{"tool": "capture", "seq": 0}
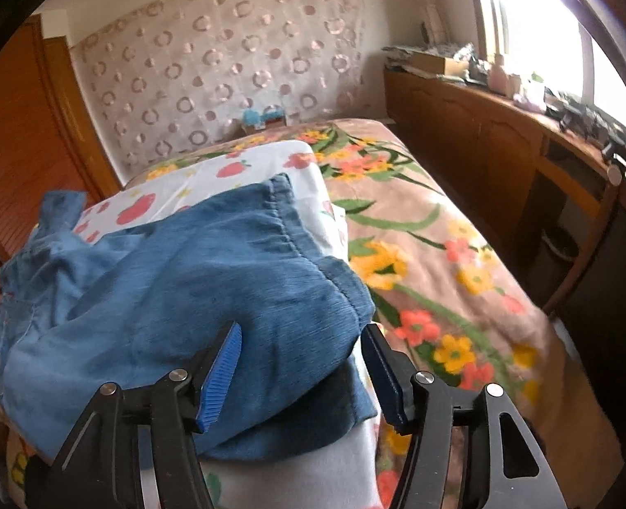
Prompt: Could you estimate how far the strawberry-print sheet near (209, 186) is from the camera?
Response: about 32 centimeters

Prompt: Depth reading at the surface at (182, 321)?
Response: about 13 centimeters

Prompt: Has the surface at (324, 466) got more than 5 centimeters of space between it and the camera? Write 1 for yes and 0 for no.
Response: 1

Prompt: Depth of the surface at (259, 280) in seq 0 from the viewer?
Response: about 14 centimeters

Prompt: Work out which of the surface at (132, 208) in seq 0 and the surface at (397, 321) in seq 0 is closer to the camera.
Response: the surface at (132, 208) in seq 0

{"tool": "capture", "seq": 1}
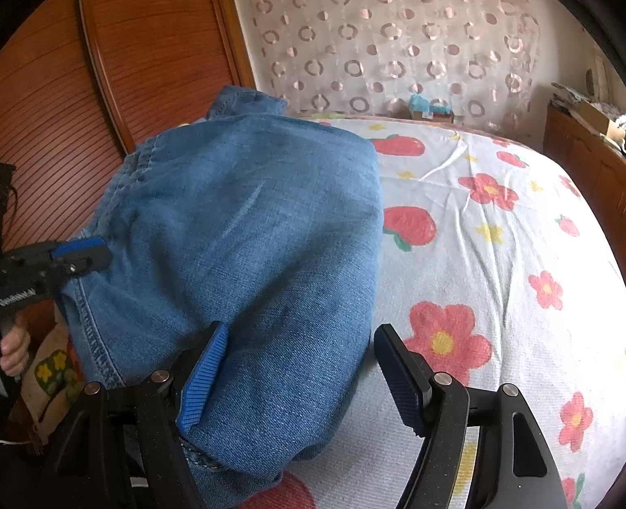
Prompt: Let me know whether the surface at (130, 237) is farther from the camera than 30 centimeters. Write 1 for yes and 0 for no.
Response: 0

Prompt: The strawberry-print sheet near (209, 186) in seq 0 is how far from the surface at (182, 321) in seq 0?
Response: about 24 centimeters

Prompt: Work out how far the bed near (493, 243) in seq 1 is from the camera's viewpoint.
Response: about 16 centimeters

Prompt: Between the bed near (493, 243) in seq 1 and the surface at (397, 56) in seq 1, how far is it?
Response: about 196 centimeters

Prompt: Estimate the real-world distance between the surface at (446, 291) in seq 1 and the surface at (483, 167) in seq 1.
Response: about 20 centimeters

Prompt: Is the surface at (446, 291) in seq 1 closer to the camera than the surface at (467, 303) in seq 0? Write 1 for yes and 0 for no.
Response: 1

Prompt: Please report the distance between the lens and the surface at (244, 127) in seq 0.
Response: about 171 centimeters

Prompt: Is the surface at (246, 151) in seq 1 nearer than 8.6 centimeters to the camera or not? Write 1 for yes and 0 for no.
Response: 0

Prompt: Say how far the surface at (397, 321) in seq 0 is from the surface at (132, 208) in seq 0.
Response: about 50 centimeters

